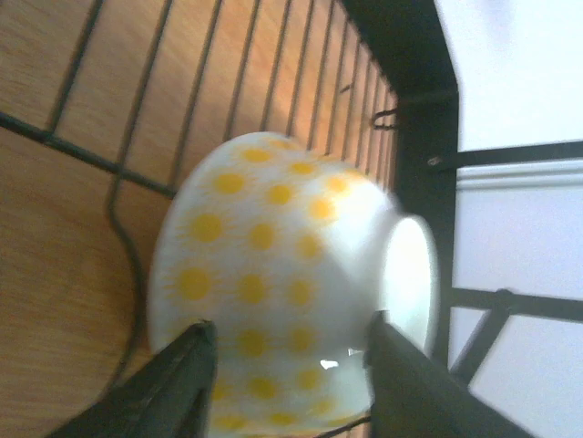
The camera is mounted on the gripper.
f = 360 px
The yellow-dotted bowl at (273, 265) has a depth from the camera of 97 mm.
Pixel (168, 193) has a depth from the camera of 137 mm.
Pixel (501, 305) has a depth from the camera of 209 mm.
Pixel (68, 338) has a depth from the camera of 107 mm.
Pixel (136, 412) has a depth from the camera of 53 mm.
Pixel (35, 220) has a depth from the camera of 101 mm.
